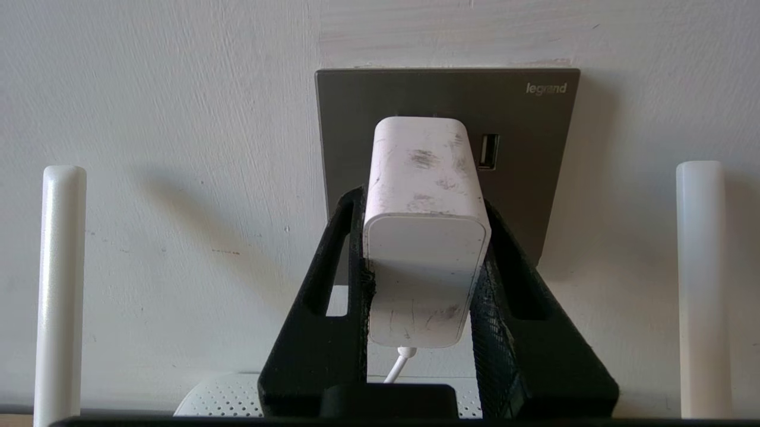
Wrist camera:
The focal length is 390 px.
If the screen darkens row by row starting at the top, which of the adapter or the wall socket goes dark first?
=> the wall socket
Would a gripper nudging the wall socket straight to the image's vertical midline push it left or right?
=> left
